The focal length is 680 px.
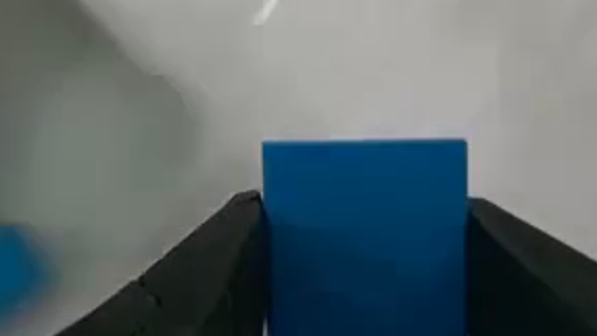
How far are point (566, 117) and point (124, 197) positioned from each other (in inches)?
8.90

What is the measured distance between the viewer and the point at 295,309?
0.323ft

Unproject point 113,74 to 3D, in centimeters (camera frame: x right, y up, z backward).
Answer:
(-8.8, 4.5, -32.0)

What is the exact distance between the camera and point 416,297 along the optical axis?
98mm

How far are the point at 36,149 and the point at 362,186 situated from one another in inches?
10.01

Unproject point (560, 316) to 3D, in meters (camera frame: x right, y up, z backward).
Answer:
(0.027, -0.015, -0.071)

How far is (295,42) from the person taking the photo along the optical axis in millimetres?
332

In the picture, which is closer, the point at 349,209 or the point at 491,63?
the point at 349,209

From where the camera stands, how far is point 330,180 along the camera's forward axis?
9.7 cm

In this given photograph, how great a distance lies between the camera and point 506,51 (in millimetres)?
345

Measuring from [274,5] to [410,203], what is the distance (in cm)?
25.1

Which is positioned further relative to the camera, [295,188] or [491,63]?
[491,63]

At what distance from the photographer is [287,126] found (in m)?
0.331

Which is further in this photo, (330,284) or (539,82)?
(539,82)

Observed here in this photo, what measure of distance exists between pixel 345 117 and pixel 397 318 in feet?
0.791

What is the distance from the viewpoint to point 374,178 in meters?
0.096

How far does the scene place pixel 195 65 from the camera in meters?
0.326
